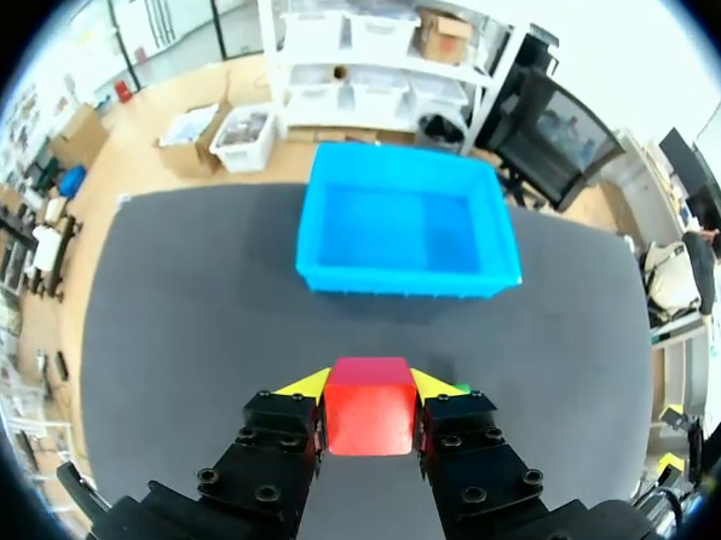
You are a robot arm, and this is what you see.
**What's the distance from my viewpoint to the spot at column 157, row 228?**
roughly 29.6 cm

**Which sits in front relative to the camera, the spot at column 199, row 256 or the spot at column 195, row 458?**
the spot at column 195, row 458

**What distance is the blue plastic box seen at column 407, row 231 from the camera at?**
roughly 32.2 cm

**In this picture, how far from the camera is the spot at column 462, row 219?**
roughly 33.5 cm

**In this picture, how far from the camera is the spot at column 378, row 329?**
roughly 27.5 cm

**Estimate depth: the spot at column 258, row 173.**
roughly 126.5 cm

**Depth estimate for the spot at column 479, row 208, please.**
roughly 31.2 cm

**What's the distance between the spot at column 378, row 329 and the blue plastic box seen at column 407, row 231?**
roughly 13.1 cm

